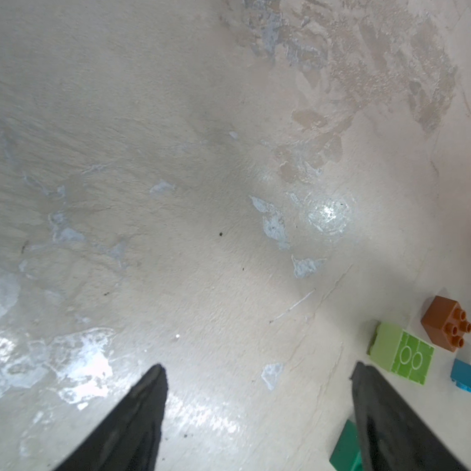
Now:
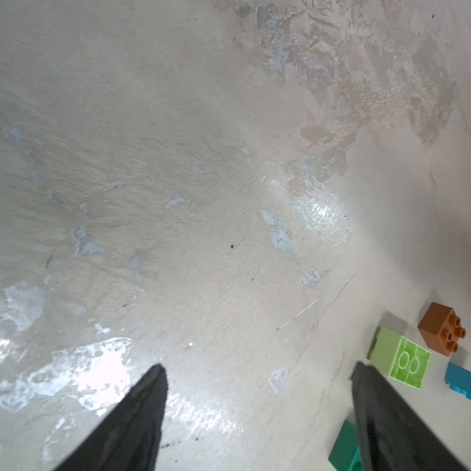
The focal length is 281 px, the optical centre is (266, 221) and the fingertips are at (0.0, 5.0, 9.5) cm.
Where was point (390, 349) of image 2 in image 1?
[391, 343]
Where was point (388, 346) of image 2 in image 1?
[389, 341]
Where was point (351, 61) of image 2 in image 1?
[346, 43]
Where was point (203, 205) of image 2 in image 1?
[189, 191]
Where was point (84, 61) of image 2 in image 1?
[60, 39]
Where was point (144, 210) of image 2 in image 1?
[126, 194]
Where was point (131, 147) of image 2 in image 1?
[112, 128]
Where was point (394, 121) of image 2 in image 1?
[392, 106]
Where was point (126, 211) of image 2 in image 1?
[107, 196]
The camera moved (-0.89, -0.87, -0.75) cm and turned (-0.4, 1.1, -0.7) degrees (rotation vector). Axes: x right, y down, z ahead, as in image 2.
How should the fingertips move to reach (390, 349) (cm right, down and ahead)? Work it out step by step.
Same point in image 1: (391, 343)
Lens distortion: small
Corrected for the turn = (391, 343) rotated by (0.4, -1.1, 0.7) degrees = (383, 341)
Disparity in y = 341 - 349 = -8 px, too small to triangulate
Depth ≈ 21.8 cm
Right of the camera ≈ 9.7 cm
Down from the camera ≈ 9.4 cm
Offset = (right, down, depth) - fingertips = (9.7, 9.4, 21.8) - (0.0, 5.0, 9.5) = (9.7, 4.4, 12.3) cm
Is that point where the fingertips would close? no
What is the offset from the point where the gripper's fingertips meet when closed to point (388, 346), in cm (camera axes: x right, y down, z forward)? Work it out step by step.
Same point in image 1: (389, 341)
Lens distortion: small
Corrected for the turn = (389, 341) rotated by (0.4, -1.1, 0.7) degrees = (381, 339)
Disparity in x = 381 - 388 = -7 px, too small to triangulate
Depth ≈ 22.0 cm
Right of the camera ≈ 9.7 cm
Down from the camera ≈ 9.3 cm
Offset = (right, down, depth) - fingertips = (9.7, 9.3, 22.0) - (0.0, 5.0, 9.5) = (9.7, 4.3, 12.5) cm
Is that point where the fingertips would close? no
